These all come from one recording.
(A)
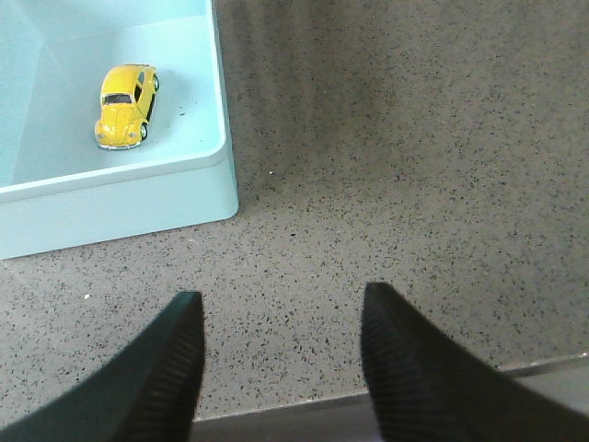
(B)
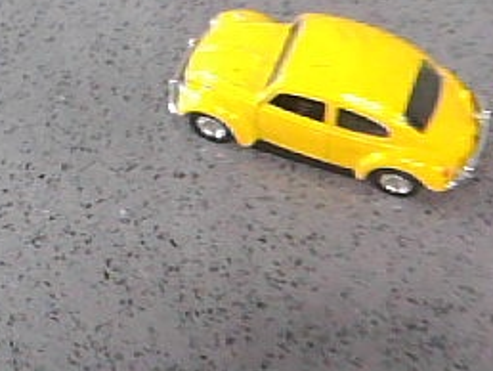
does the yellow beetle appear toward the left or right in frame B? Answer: right
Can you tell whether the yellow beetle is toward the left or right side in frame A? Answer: left
